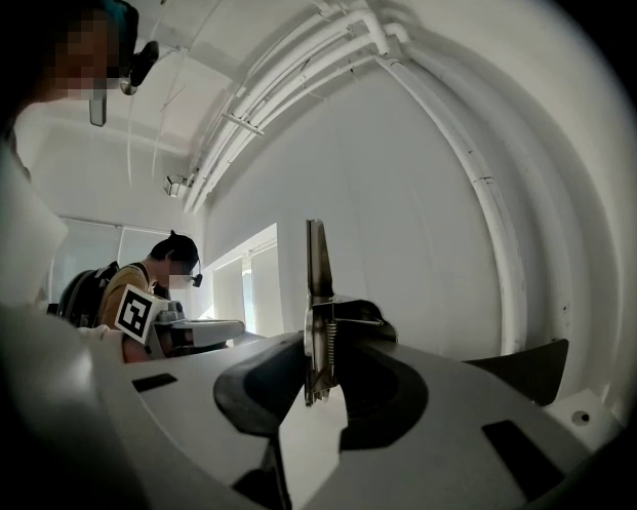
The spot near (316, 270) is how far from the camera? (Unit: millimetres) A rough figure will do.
122 mm

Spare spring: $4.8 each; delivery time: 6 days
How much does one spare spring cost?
One spare spring costs $4.8.

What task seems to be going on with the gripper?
The gripper seems to be holding up a narrow metal and black object with a spring.

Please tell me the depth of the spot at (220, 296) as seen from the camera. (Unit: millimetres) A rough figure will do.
1597 mm

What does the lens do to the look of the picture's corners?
They are dark, with fisheye distortion.

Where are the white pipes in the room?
The white pipes run along the upper part of the wall, near the ceiling, and down the wall on the right.

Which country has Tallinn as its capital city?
Tallinn is the capital city of Estonia.

